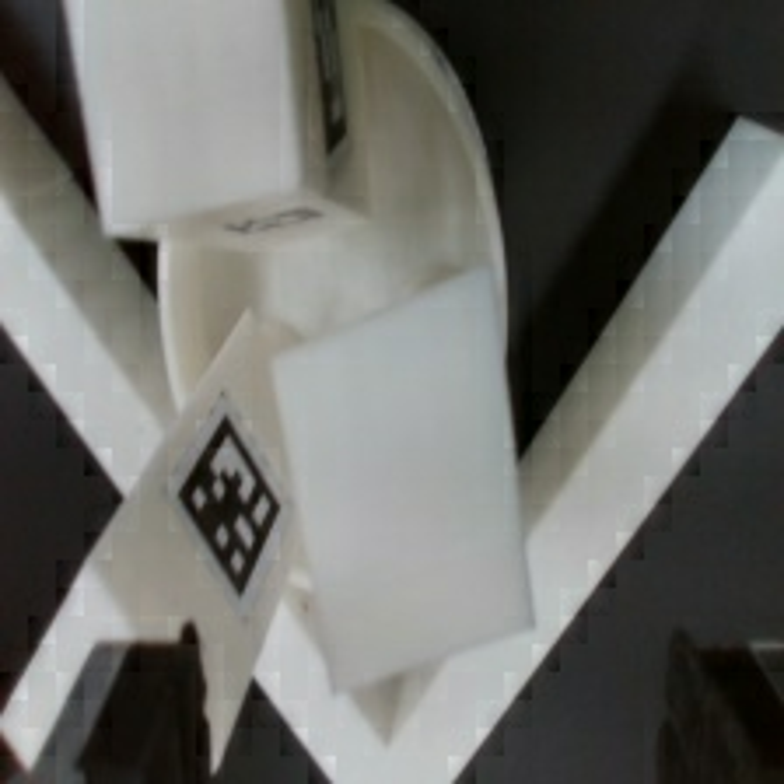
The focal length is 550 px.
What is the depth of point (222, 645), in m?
0.126
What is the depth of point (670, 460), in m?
0.156
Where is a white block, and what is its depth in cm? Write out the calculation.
Location: (397, 421)
Endpoints: (298, 498), (512, 462)
Apparent span = √((512 - 298)² + (498 - 462)²) = 217 px
True span ≈ 3.4 cm
Distance from the camera = focal length · true span / apparent span = 550 · 3.4 / 217 = 8.6 cm
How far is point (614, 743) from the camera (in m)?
0.213
